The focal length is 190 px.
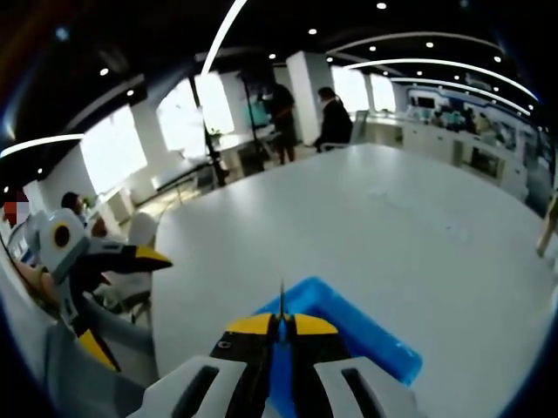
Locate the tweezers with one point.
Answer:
(281, 306)

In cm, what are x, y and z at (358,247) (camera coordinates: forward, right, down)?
(31.9, 14.2, 4.5)

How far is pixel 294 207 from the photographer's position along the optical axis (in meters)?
0.477

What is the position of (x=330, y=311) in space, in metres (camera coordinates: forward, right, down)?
(0.209, 0.062, 0.110)

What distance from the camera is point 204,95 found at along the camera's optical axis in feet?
9.763

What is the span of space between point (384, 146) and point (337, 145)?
2.390 feet

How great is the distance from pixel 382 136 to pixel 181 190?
394.1cm

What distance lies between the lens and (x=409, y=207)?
385 millimetres

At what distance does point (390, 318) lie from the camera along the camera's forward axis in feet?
0.639

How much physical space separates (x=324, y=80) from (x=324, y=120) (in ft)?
7.835

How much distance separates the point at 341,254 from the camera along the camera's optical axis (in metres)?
0.314

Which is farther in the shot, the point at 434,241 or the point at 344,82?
the point at 344,82

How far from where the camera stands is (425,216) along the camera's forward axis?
345 millimetres

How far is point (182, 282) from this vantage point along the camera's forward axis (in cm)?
31.9

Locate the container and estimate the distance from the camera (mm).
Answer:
(350,335), 185 mm

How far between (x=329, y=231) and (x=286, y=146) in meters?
2.292

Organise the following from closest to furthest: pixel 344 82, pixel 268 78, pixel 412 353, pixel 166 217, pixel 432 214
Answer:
1. pixel 412 353
2. pixel 432 214
3. pixel 166 217
4. pixel 268 78
5. pixel 344 82

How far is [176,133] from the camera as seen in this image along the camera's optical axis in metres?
3.127

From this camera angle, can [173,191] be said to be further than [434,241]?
Yes
